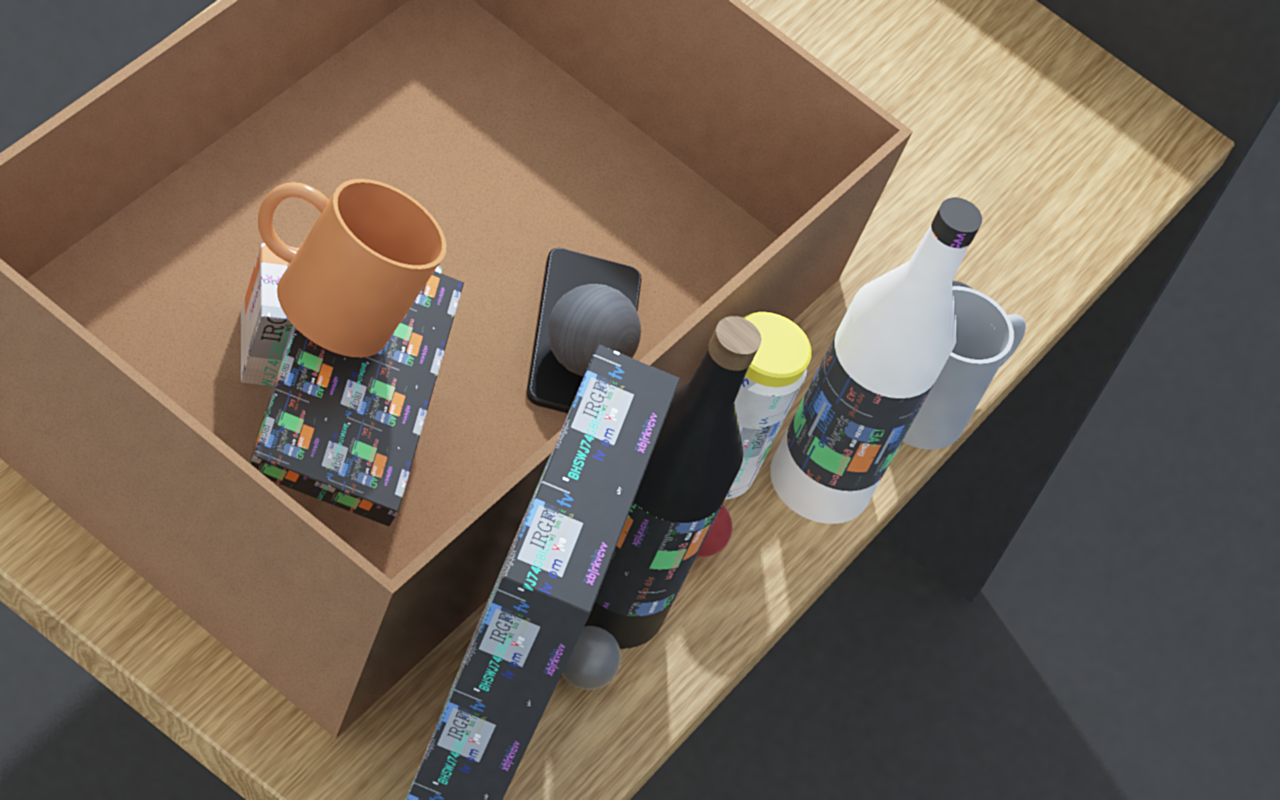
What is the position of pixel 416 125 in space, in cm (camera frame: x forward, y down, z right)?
(273.7, -20.5, -16.7)

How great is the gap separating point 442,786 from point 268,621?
0.175m

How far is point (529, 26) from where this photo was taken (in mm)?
2811

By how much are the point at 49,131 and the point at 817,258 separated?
57.4 cm

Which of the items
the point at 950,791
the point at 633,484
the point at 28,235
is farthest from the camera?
the point at 950,791

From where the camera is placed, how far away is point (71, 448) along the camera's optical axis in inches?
94.25

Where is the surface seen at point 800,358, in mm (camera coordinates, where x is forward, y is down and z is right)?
(2504, -28, 110)

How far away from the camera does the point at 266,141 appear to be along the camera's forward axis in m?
2.686

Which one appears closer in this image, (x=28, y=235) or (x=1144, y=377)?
(x=28, y=235)

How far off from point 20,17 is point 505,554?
4.415 feet

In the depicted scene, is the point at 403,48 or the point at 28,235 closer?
the point at 28,235

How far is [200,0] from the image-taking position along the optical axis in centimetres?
367.4

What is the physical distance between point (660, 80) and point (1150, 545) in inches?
40.54

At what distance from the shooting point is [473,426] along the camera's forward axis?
2.577 meters

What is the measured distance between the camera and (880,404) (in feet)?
8.230

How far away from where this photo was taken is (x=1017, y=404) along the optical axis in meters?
3.290

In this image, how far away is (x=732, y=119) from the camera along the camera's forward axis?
8.962 ft
